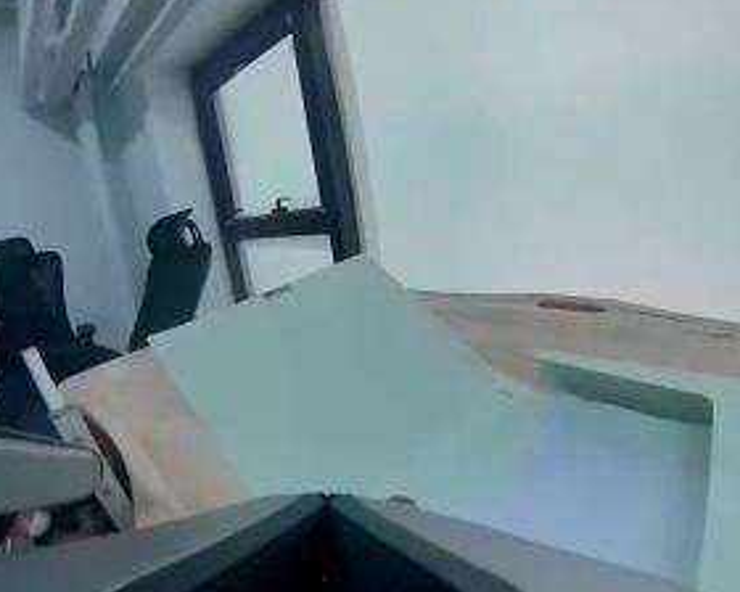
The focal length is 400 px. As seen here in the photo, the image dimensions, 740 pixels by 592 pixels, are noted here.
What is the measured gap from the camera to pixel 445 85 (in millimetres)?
1074

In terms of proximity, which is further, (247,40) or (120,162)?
(120,162)

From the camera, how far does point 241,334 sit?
369 mm

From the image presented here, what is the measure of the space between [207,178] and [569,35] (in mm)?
1764

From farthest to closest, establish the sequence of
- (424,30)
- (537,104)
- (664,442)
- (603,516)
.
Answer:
(424,30), (537,104), (664,442), (603,516)

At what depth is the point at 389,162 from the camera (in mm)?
1299

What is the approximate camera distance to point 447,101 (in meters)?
1.087

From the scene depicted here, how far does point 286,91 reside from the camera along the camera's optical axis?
148.8 centimetres

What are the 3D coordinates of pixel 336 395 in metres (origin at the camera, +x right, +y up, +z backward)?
(-0.031, -0.095, -0.372)

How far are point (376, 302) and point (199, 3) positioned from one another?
1444 mm

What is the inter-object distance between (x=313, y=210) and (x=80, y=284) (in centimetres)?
183.2

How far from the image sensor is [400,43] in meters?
1.118

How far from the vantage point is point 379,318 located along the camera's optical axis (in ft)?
1.495

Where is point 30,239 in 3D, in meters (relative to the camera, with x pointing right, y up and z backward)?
(-2.133, 0.367, -1.988)

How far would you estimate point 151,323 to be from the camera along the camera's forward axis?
1309 millimetres

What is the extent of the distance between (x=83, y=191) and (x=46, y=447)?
2812 mm

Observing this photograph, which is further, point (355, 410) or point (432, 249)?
point (432, 249)

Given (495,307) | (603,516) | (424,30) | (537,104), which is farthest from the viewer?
(424,30)

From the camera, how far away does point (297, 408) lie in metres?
0.345

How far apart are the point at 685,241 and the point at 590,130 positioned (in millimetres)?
336

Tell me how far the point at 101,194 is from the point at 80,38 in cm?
95.3

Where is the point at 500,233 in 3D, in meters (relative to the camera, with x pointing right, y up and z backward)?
(0.373, 0.176, -1.110)
